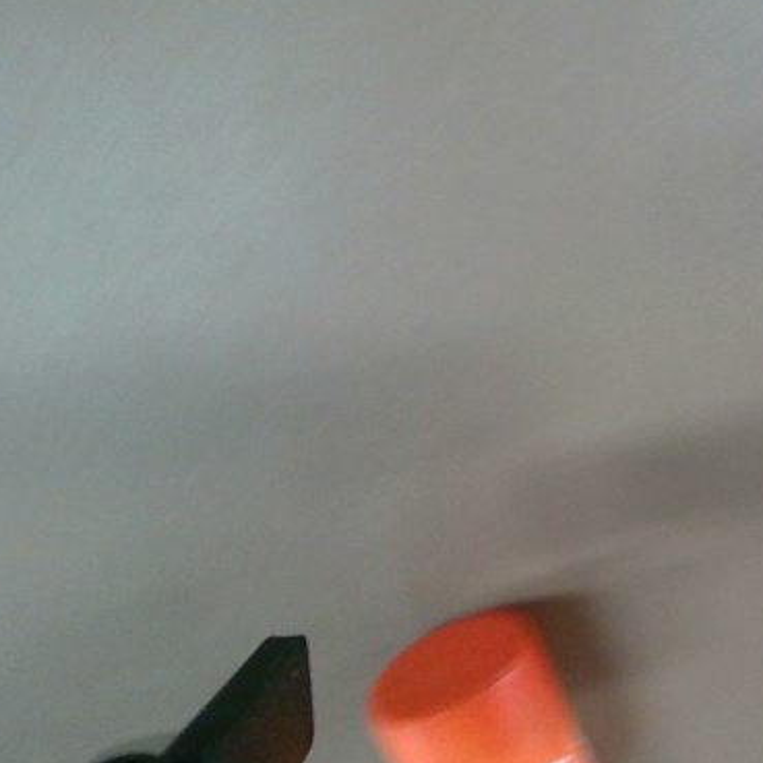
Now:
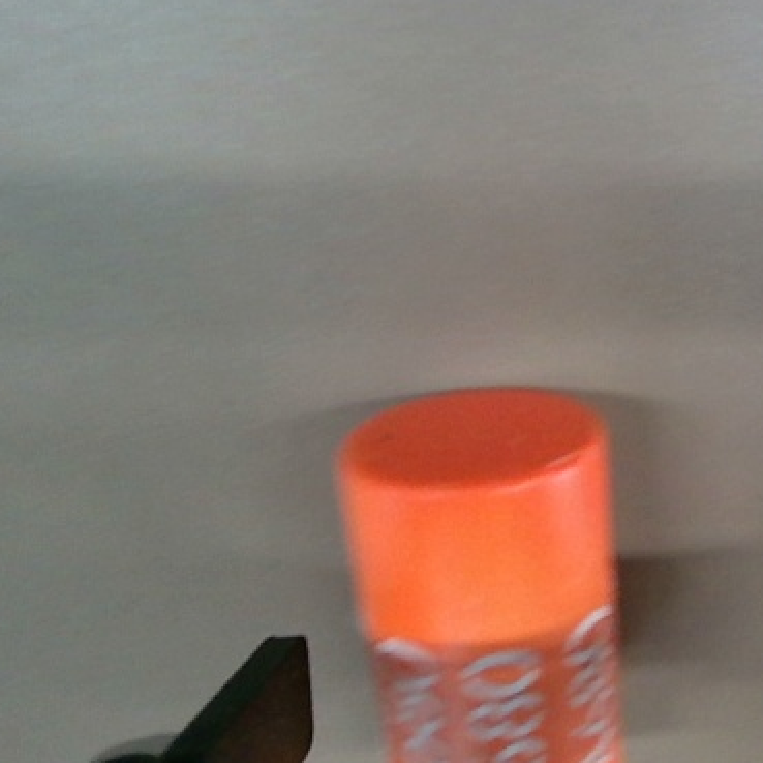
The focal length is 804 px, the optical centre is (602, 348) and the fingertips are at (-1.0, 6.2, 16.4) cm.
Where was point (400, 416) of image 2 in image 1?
[401, 664]
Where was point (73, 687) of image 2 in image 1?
out of view
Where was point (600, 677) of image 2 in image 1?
out of view
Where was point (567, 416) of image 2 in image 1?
[503, 636]
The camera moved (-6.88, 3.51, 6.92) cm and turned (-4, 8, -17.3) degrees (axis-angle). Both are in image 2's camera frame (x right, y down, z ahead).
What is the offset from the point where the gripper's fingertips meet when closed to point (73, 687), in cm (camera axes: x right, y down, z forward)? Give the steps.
Same point in image 1: out of view, so can't triangulate
Depth ≈ 17.5 cm
Right of the camera ≈ -11.7 cm
Down from the camera ≈ 7.5 cm
From the fingertips = (right, down, depth) − fingertips = (-11.7, 7.5, 17.5) − (-1.0, 6.2, 16.4) = (-10.7, 1.3, 1.1) cm
Between the fingers? no
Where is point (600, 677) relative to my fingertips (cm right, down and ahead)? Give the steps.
Same point in image 1: out of view, so can't triangulate
Depth ≈ 14.5 cm
Right of the camera = (x − centre x) × depth ÷ focal length = (600 − 602) × 14.5 ÷ 804 = 0.0 cm
Down from the camera = (y − centre y) × depth ÷ focal length = (677 − 348) × 14.5 ÷ 804 = 5.9 cm
From the fingertips = (right, down, depth) − fingertips = (0.0, 5.9, 14.5) − (-1.0, 6.2, 16.4) = (1.0, -0.3, -1.9) cm
Between the fingers? yes
